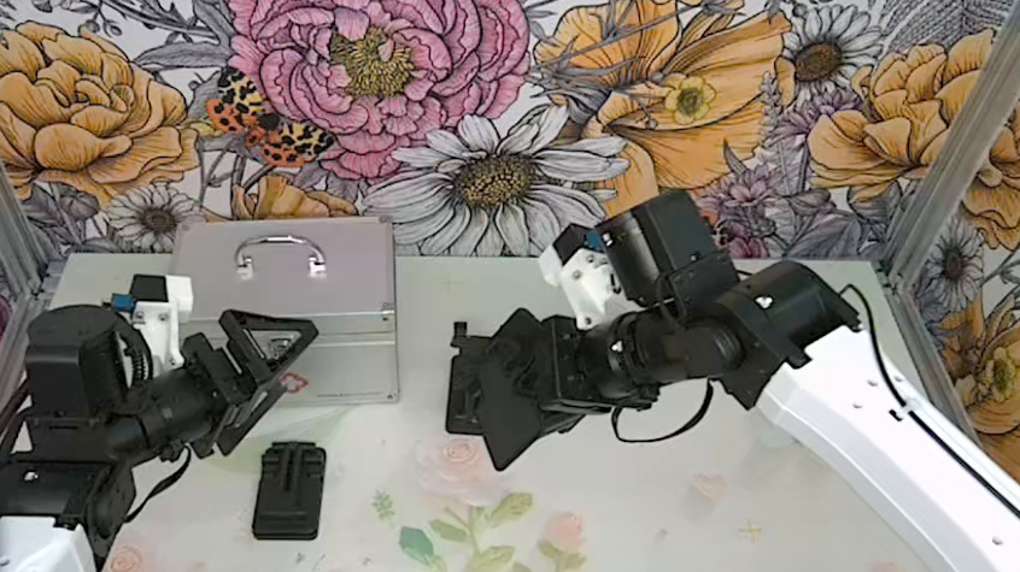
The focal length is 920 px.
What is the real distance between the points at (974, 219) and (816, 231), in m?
0.191
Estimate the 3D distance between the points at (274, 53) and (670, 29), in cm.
44.3
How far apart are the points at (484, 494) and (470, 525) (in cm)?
4.6
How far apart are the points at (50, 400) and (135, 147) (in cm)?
61.3
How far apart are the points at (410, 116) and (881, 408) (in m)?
0.726
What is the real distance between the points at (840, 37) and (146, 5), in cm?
76.8
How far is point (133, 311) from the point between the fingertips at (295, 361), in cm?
13.8
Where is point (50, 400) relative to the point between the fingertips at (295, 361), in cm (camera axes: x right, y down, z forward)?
-13.6, 2.3, -17.5
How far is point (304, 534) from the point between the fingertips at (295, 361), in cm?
28.2
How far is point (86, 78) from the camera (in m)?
1.056
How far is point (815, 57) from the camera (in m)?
1.039
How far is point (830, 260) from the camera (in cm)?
128.4
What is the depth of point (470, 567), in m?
0.961
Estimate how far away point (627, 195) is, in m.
1.195
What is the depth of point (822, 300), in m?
0.544
